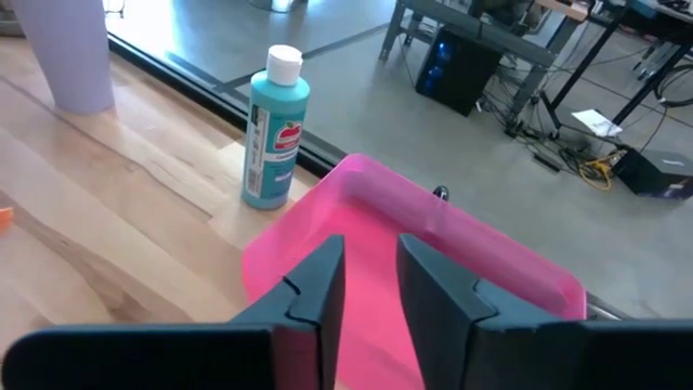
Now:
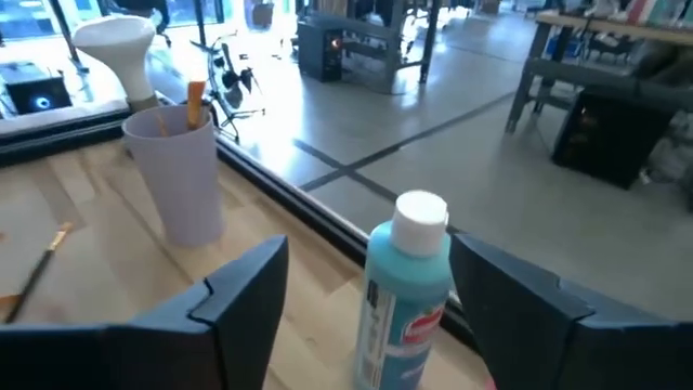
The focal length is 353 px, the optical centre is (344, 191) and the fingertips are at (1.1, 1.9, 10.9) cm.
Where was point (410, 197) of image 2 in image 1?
[278, 48]
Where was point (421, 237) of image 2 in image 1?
[285, 70]
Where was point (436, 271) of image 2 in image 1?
[296, 93]
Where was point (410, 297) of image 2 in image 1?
[279, 112]
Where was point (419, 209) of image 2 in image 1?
[285, 54]
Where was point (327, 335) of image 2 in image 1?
[221, 173]
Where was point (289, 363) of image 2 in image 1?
[193, 191]
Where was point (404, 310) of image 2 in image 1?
[275, 122]
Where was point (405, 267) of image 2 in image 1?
[276, 91]
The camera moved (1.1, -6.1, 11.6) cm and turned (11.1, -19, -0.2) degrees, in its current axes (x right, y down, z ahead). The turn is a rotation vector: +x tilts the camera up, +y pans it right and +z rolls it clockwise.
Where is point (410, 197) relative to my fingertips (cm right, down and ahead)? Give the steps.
Same point in image 1: (278, 48)
Lens distortion: small
Without the rotation = (278, 48) rotated by (-11.1, 19, 0.2) degrees = (397, 124)
Disparity in y = 124 - 197 = -73 px
Pixels from centre = 124 - 191 = -67 px
Depth = (focal length · move down - pixels from centre · move ahead) / disparity = (353 · (-6.1) - (-67) · 11.6) / (-73) = (-2153.3 - (-777.2)) / (-73) = -1376.1 / (-73) = 18.9 cm
Right of the camera = (x - centre x) · depth / focal length = (410 - 344) · 18.9 / 353 = 3.5 cm
Down from the camera = (y - centre y) · depth / focal length = (197 - 191) · 18.9 / 353 = 0.3 cm
Offset = (right, down, depth) - fingertips = (3.5, 0.3, 18.9) - (1.1, 1.9, 10.9) = (2.4, -1.6, 8.0) cm
Between the fingers? no
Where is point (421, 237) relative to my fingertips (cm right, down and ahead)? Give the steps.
Same point in image 1: (285, 70)
Lens distortion: small
Without the rotation = (285, 70) rotated by (-11.1, 19, 0.2) degrees = (404, 143)
Disparity in y = 143 - 237 = -94 px
Pixels from centre = 143 - 191 = -48 px
Depth = (focal length · move down - pixels from centre · move ahead) / disparity = (353 · (-6.1) - (-48) · 11.6) / (-94) = (-2153.3 - (-556.8)) / (-94) = -1596.5 / (-94) = 17.0 cm
Right of the camera = (x - centre x) · depth / focal length = (421 - 344) · 17.0 / 353 = 3.7 cm
Down from the camera = (y - centre y) · depth / focal length = (237 - 191) · 17.0 / 353 = 2.2 cm
Offset = (right, down, depth) - fingertips = (3.7, 2.2, 17.0) - (1.1, 1.9, 10.9) = (2.6, 0.3, 6.1) cm
Between the fingers? no
